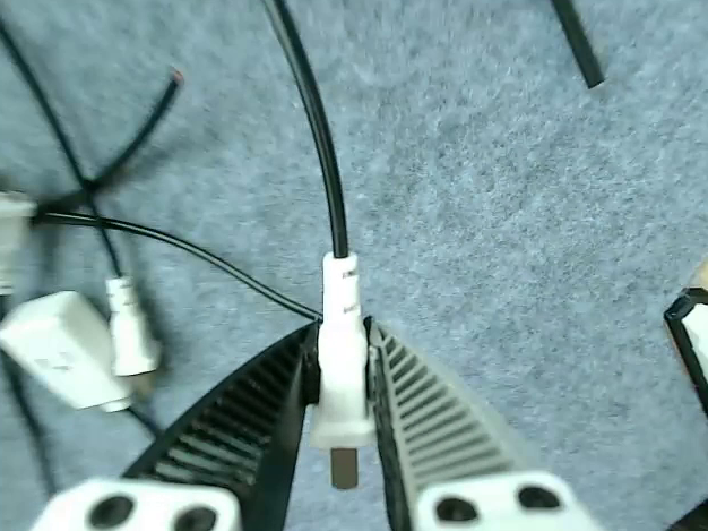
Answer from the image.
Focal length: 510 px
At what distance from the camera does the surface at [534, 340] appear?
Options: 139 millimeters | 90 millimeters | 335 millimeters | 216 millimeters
216 millimeters
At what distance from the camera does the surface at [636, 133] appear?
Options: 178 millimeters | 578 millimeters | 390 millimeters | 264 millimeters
178 millimeters
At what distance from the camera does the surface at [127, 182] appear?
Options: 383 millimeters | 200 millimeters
200 millimeters
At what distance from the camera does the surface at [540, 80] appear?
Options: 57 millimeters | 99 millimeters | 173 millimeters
173 millimeters
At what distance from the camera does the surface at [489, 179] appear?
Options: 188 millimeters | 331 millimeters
188 millimeters
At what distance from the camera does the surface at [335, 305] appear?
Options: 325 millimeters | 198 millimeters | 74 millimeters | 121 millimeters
121 millimeters
